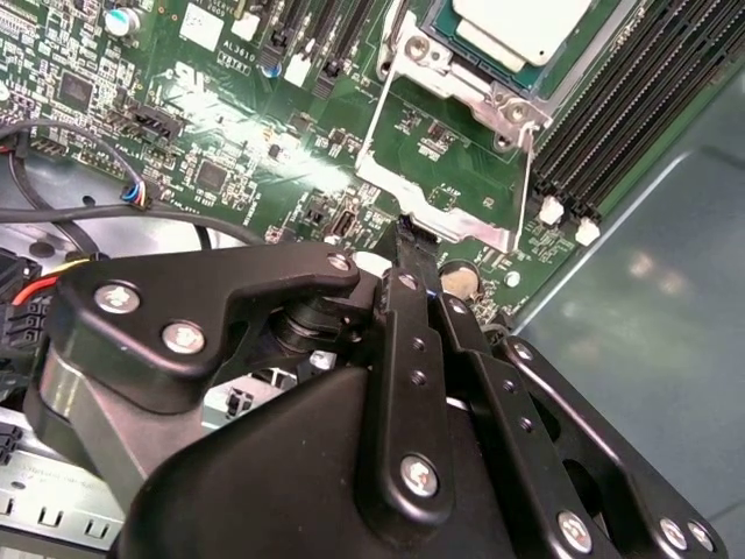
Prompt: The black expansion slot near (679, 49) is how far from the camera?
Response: approximately 6.7 inches

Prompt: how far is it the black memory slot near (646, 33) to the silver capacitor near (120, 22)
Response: approximately 7.4 inches

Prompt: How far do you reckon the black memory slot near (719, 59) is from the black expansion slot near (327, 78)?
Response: approximately 5.9 inches

